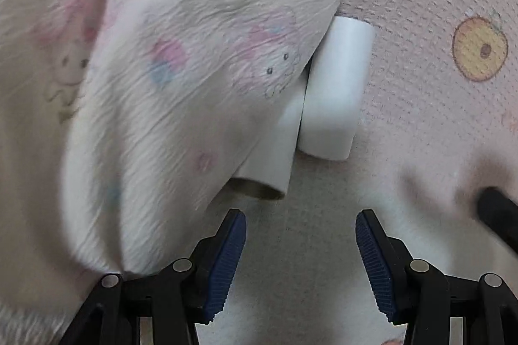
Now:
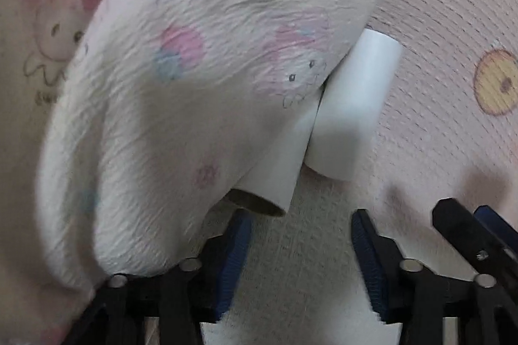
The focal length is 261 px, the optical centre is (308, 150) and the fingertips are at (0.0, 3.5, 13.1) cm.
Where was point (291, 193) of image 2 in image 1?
[288, 177]
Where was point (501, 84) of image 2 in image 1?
[480, 50]
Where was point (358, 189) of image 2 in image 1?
[354, 167]
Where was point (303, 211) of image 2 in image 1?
[303, 192]
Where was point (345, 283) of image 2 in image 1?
[353, 257]
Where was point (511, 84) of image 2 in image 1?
[491, 49]
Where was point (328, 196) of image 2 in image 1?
[326, 177]
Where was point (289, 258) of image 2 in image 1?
[295, 237]
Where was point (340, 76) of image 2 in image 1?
[319, 63]
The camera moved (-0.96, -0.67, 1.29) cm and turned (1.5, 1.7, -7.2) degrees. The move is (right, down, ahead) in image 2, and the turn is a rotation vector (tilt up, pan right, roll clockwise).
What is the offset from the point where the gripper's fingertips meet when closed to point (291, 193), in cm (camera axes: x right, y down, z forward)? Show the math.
Same point in image 1: (288, 177)
Lens distortion: small
With the camera's turn undone = (288, 177) rotated by (-1.5, -1.7, 7.2) degrees = (276, 181)
Shift in x = 276 - 291 = -15 px
Pixels from centre = 276 - 308 = -32 px
Depth = (focal length * move right - pixels from centre * move ahead) / shift = (261 * (-0.96) - (-32) * 1.29) / (-15) = (-250.56 - (-41.28)) / (-15) = -209.28 / (-15) = 14.0 cm
Right of the camera = (x - centre x) * depth / focal length = (291 - 308) * 14.0 / 261 = -0.9 cm
Down from the camera = (y - centre y) * depth / focal length = (193 - 150) * 14.0 / 261 = 2.3 cm
From the fingertips = (right, down, depth) - fingertips = (-0.9, 2.3, 14.0) - (0.0, 3.5, 13.1) = (-0.9, -1.2, 0.9) cm
Would the fingertips close on that exact spot? maybe
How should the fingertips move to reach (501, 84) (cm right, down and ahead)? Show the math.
Same point in image 1: (480, 50)
Lens distortion: too large to triangulate
Estimated depth ≈ 18.1 cm
Right of the camera ≈ 17.3 cm
Down from the camera ≈ -5.9 cm
From the fingertips = (right, down, depth) - fingertips = (17.3, -5.9, 18.1) - (0.0, 3.5, 13.1) = (17.3, -9.4, 5.0) cm
Would the fingertips close on that exact spot? no
